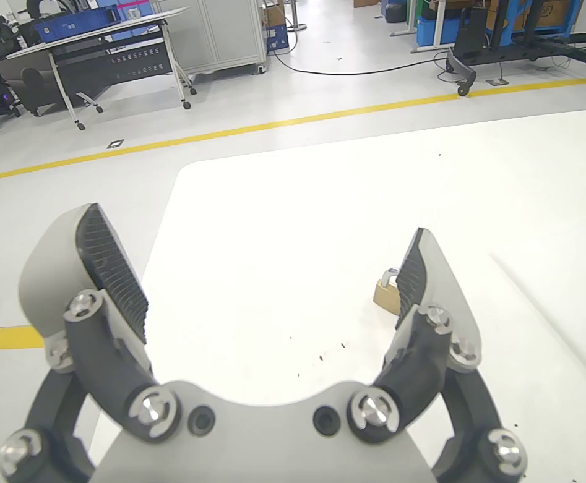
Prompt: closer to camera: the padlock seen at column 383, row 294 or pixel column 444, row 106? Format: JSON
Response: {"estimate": "padlock seen at column 383, row 294"}

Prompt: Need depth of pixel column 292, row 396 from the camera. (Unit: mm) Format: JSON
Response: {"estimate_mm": 263}

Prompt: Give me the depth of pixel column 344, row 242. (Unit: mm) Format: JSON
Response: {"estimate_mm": 360}

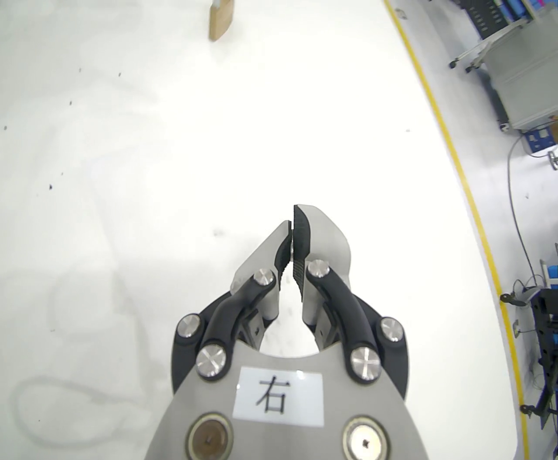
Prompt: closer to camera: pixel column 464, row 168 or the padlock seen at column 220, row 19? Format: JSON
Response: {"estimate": "padlock seen at column 220, row 19"}

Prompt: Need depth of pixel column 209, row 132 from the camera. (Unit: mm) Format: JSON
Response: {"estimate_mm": 198}

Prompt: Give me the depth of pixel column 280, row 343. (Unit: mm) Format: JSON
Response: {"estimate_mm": 179}

